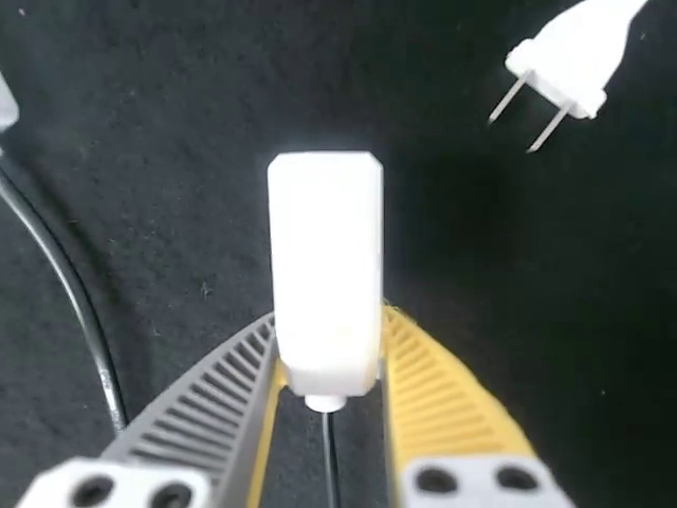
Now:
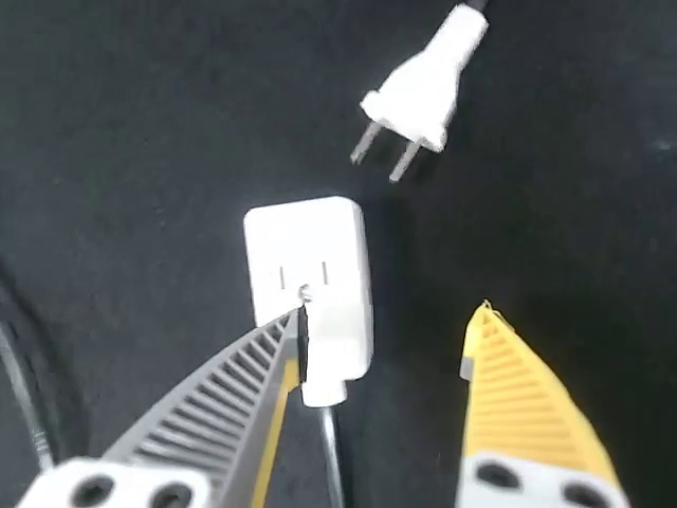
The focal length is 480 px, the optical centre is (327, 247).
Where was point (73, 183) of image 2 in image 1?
[139, 102]
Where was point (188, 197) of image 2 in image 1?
[278, 135]
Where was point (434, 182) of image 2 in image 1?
[566, 150]
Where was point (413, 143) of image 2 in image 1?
[560, 110]
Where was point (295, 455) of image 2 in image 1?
[372, 412]
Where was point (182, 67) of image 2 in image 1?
out of view
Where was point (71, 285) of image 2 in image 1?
[136, 219]
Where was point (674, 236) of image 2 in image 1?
out of view
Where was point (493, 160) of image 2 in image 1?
[637, 133]
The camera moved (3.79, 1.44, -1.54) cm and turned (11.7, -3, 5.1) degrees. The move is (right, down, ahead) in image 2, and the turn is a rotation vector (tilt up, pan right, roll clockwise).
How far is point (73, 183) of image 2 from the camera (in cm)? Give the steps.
Same point in image 1: (139, 102)
Lens distortion: small
Without the rotation = (139, 102) rotated by (-11.7, 3, -5.1) degrees = (166, 221)
Disparity in x = 166 − 73 = 93 px
Pixels from centre = 166 − 327 = -161 px
Depth = (focal length × move right − pixels from centre × move ahead) / disparity = (480 × 3.79 − (-161) × (-1.54)) / 93 = (1819.2 − 247.94) / 93 = 1571.26 / 93 = 16.9 cm
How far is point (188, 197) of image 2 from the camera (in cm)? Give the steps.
Same point in image 1: (278, 135)
Lens distortion: small
Without the rotation = (278, 135) rotated by (-11.7, 3, -5.1) degrees = (299, 239)
Disparity in x = 299 − 188 = 111 px
Pixels from centre = 299 − 327 = -28 px
Depth = (focal length × move right − pixels from centre × move ahead) / disparity = (480 × 3.79 − (-28) × (-1.54)) / 111 = (1819.2 − 43.12) / 111 = 1776.08 / 111 = 16.0 cm
